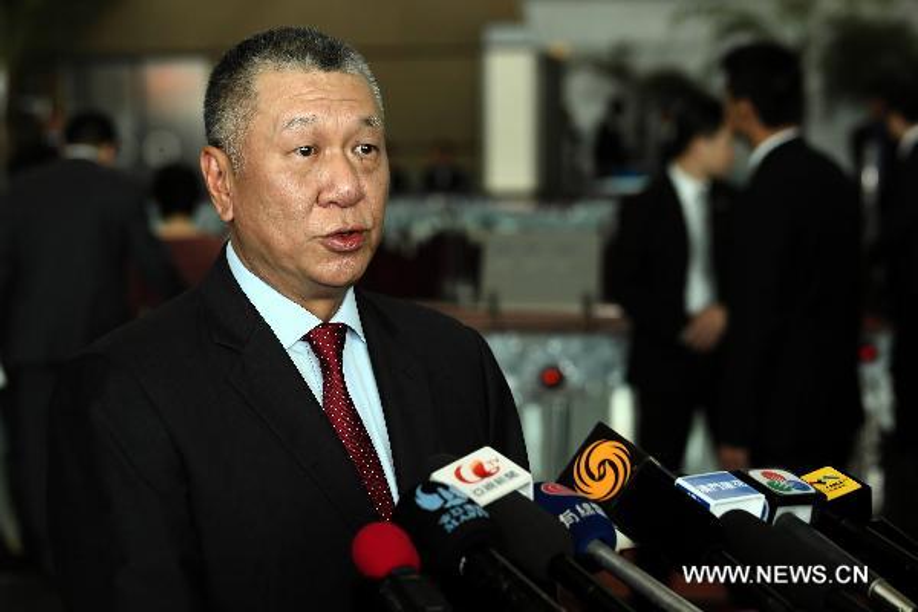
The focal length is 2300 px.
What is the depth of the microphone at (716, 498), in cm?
187.5
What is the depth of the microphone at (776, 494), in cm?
188.6
